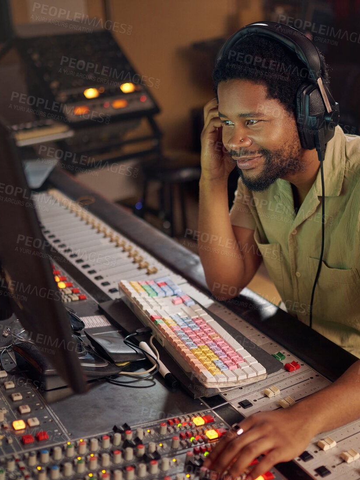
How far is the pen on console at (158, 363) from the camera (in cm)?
105.9
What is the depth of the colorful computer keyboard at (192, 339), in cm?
114.6
